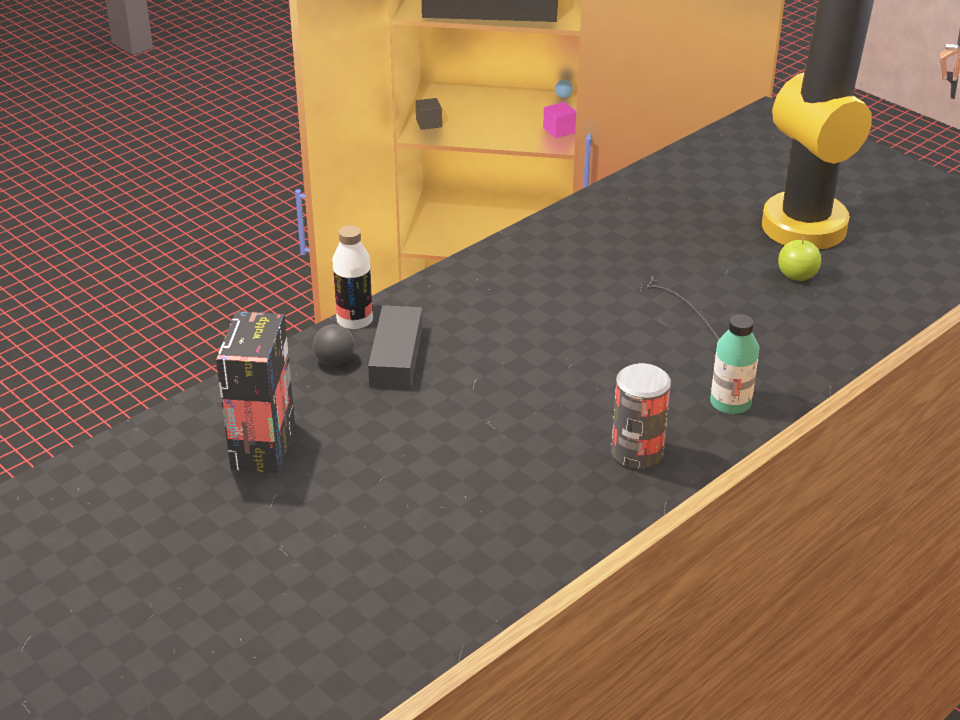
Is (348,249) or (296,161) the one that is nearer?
(348,249)

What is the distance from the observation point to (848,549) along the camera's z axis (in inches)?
74.48

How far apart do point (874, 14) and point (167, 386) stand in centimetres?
241.2

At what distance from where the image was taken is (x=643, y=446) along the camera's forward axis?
181.3 centimetres

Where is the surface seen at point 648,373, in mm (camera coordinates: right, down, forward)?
(206, 16, 1798)

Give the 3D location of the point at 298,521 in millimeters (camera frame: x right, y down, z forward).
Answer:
(-218, 194, 1764)

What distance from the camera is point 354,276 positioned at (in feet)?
6.647

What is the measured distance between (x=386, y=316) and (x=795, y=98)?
0.685m

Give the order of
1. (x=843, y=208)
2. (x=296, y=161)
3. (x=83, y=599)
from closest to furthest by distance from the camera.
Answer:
1. (x=83, y=599)
2. (x=843, y=208)
3. (x=296, y=161)

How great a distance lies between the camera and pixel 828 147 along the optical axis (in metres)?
2.139

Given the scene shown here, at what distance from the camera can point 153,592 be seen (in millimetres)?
1671

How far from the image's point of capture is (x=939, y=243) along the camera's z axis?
7.417ft

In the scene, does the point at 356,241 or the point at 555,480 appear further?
the point at 356,241

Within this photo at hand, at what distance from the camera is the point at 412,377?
1983mm

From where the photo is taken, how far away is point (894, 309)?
2120 millimetres

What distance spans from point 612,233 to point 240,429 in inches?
29.55

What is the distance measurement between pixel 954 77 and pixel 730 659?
3.414ft
